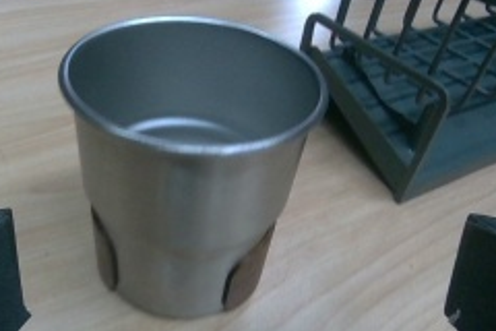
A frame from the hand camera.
- What's the end-to-end length of the cup at 197,96? (Unit: centimetres)
- Roughly 10.6 centimeters.
- What is the depth value of the cup at 197,96? (Unit: centimetres)
- Roughly 17.9 centimeters.
- Please check if the cup at 197,96's width goes beyond 4 centimeters.
- Yep.
